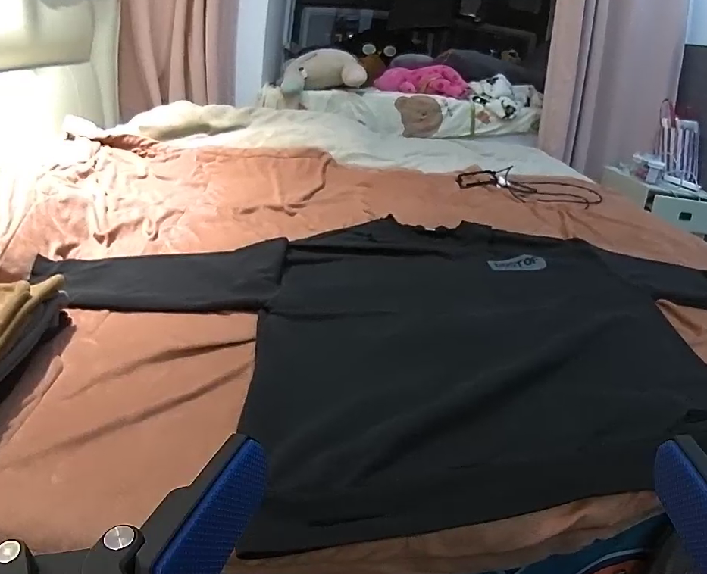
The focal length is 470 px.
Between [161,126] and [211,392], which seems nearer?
[211,392]

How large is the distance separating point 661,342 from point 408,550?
42.7cm

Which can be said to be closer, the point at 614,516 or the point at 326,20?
the point at 614,516

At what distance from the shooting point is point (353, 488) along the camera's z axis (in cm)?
32.8

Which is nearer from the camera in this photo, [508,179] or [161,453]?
[161,453]

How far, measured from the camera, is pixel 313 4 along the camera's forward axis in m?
2.249

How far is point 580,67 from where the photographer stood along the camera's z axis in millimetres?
1577

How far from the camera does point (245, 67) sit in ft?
5.485

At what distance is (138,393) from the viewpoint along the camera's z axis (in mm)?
438

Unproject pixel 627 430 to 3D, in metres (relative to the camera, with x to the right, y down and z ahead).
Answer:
(0.250, 0.136, 0.362)

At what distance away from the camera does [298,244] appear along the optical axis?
77.6cm

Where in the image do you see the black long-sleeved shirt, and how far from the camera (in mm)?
(454, 372), 459 mm

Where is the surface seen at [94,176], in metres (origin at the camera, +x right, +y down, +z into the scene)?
(-0.587, -0.239, 0.897)

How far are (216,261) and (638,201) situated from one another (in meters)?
1.583

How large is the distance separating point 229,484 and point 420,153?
5.032ft

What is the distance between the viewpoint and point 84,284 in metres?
0.643

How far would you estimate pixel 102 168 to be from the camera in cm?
94.8

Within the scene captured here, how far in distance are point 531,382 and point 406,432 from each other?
15.2 cm
